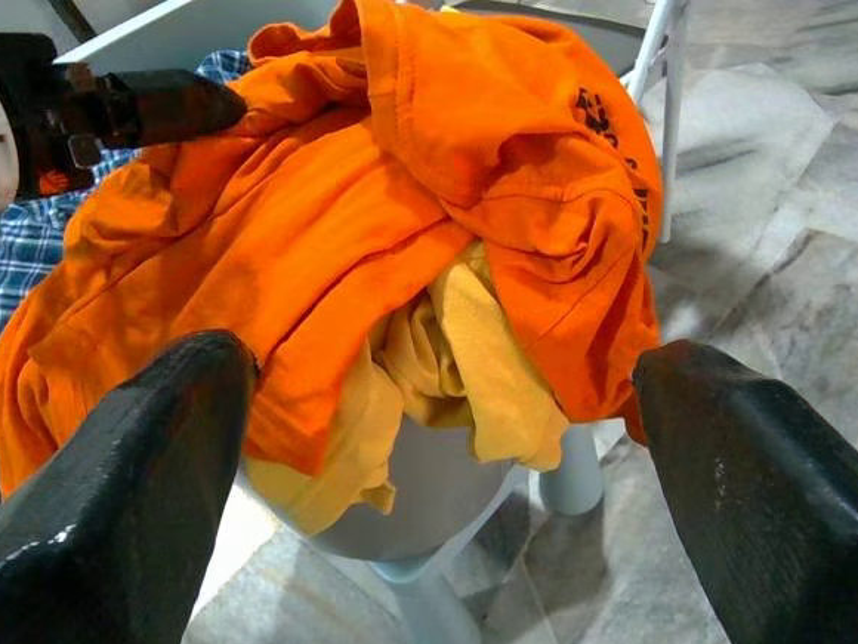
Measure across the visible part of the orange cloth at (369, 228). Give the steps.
Actual size: about 31.4 cm
Edge pixels: (31, 293), (658, 173)
Size in the image = sqrt((658 - 31)^2 + (293 - 173)^2) = 638 px
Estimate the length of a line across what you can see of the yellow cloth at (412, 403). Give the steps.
Actual size: about 12.4 cm
Edge pixels: (251, 482), (520, 352)
Size in the image = sqrt((520 - 251)^2 + (482 - 352)^2) = 299 px
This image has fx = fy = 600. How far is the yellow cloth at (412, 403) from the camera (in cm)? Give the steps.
Depth = focal length * actual size / size in the image = 600 * 12.4 / 299 = 24.9 cm
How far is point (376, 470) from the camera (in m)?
0.26
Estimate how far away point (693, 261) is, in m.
1.06
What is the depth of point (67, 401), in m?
0.27
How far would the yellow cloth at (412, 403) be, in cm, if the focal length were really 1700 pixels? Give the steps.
Depth = focal length * actual size / size in the image = 1700 * 12.4 / 299 = 70.5 cm
